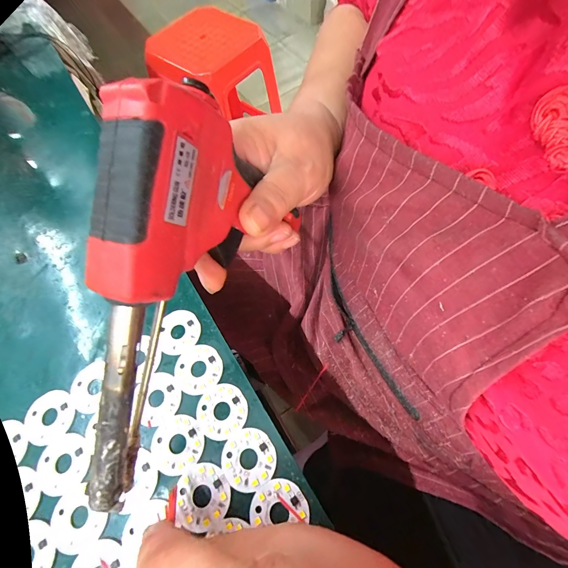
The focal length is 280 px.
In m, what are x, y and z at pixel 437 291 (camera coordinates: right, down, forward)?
(0.076, 0.004, 0.141)

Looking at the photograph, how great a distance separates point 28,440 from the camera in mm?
177

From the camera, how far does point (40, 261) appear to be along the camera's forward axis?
23.2cm

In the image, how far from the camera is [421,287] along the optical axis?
5.84 inches

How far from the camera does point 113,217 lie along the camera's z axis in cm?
10.2

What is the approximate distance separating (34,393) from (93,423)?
49 millimetres

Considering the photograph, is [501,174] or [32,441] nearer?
[501,174]

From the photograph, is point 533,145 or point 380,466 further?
point 380,466

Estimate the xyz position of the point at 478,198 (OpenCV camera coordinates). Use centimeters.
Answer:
(8.4, -3.7, 12.3)

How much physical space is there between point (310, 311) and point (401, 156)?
0.589 feet

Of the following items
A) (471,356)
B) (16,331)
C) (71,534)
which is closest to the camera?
(471,356)

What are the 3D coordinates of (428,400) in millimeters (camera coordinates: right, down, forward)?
(97, 78, 190)

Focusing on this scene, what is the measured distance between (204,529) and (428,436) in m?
0.159

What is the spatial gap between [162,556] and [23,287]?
21.9cm

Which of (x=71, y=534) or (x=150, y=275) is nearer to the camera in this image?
(x=150, y=275)

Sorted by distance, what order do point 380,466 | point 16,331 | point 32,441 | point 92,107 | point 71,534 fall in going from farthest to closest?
point 92,107, point 380,466, point 16,331, point 32,441, point 71,534

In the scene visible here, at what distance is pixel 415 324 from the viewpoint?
161 millimetres

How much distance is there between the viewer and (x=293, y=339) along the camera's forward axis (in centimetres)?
31.6

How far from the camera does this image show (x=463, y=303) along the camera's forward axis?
0.131 metres

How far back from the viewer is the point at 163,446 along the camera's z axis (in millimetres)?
169

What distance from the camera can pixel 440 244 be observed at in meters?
0.134

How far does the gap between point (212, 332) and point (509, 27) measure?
21.0cm

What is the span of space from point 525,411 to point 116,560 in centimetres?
21.3
